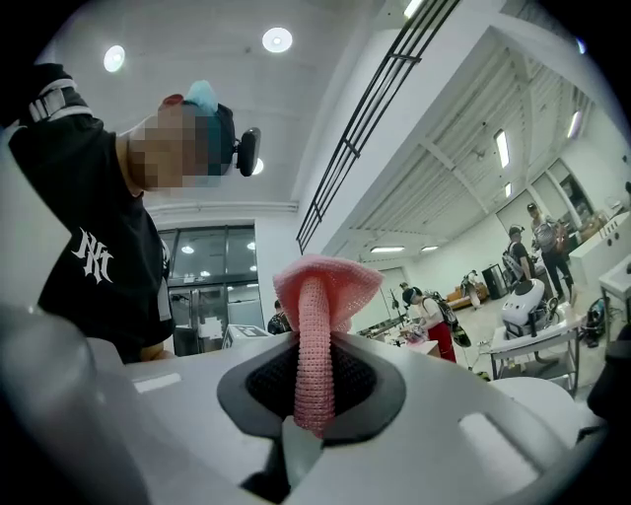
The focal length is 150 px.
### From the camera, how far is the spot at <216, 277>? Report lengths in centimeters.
348.4 cm.

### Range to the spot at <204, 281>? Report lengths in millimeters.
3372 mm.

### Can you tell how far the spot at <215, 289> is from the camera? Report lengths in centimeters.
340.5 cm.

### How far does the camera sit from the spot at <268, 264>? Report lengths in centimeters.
367.7 cm.

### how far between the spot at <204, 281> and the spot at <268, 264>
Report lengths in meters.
1.805 m.

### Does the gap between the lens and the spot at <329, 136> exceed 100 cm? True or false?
True.

